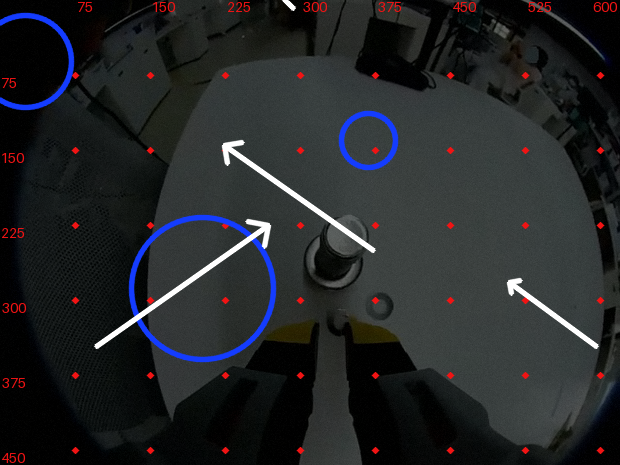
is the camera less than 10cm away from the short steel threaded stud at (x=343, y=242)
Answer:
yep
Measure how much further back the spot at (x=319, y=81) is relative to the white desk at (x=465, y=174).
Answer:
I'd say 3.9cm.
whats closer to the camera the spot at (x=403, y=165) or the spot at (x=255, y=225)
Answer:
The spot at (x=255, y=225), it seems.
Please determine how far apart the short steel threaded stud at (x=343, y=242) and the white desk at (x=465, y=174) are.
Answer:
I get 18.8cm.
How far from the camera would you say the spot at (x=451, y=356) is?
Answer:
Close to 11.8cm.
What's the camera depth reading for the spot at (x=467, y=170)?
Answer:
18.1cm or so.
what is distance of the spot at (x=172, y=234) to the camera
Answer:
Estimated at 13.8cm.
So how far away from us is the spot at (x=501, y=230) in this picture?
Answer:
Its depth is about 15.9cm.
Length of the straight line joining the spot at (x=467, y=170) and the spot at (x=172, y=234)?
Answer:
It's about 29.7cm.
